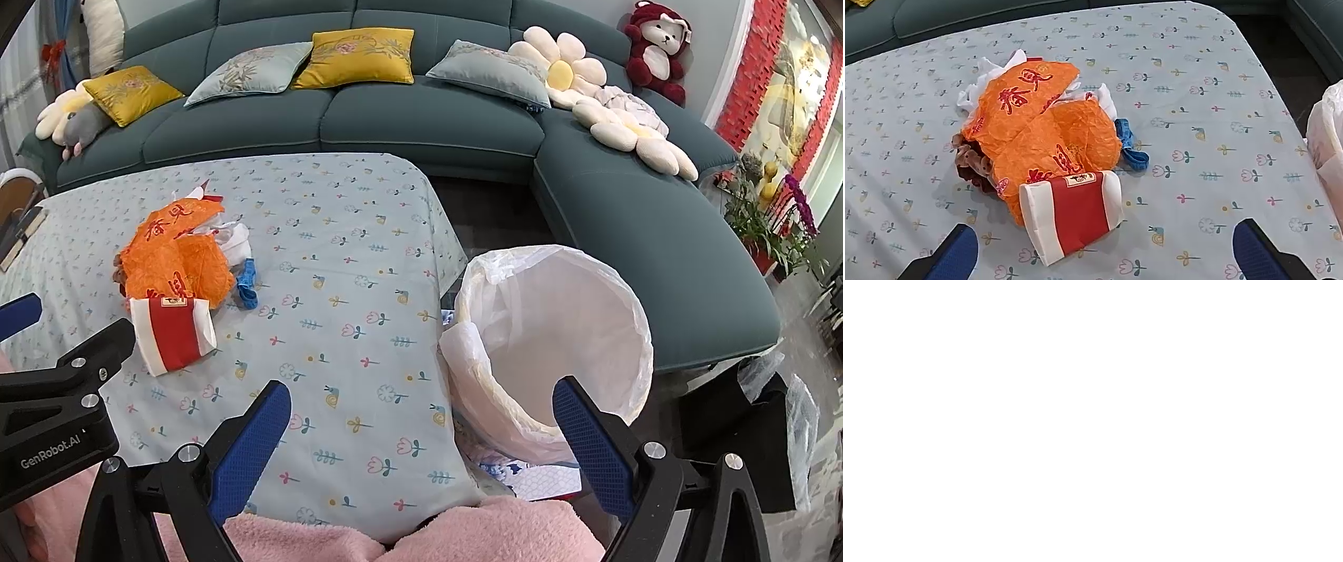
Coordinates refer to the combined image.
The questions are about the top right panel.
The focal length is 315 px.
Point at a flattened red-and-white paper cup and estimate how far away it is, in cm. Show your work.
Location: (1071, 215)
Edge pixels: (1024, 226), (1122, 207)
Size in the image = √((1122 - 1024)² + (226 - 207)²) = 100 px
Physical size ≈ 8.7 cm
Depth = focal length × physical size / size in the image = 315 × 8.7 / 100 = 27.4 cm
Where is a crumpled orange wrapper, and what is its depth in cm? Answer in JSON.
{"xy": [1033, 127], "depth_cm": 27.9}
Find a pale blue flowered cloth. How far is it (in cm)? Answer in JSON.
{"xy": [1204, 105], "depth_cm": 38.0}
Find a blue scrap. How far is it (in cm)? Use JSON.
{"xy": [1135, 159], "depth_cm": 33.4}
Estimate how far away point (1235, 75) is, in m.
0.41
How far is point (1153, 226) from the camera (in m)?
0.29
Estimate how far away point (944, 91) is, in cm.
45.8
